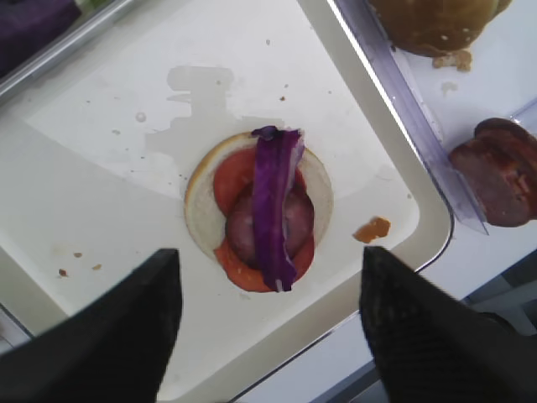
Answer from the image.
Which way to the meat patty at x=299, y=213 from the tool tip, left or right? right
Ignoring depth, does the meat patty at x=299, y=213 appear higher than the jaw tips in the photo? yes
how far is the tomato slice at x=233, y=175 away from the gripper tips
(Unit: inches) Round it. ~5 in
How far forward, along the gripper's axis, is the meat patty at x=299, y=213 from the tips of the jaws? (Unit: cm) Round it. ~11 cm
